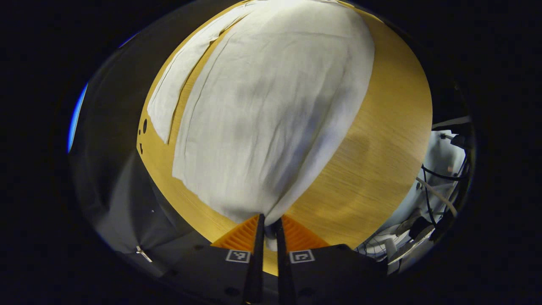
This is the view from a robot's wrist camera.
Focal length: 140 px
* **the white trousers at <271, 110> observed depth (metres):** 0.140
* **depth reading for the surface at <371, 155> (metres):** 0.110
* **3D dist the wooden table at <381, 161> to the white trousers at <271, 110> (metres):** 0.134
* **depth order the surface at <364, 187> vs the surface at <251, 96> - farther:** surface at <251, 96>
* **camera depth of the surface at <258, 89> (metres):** 0.143
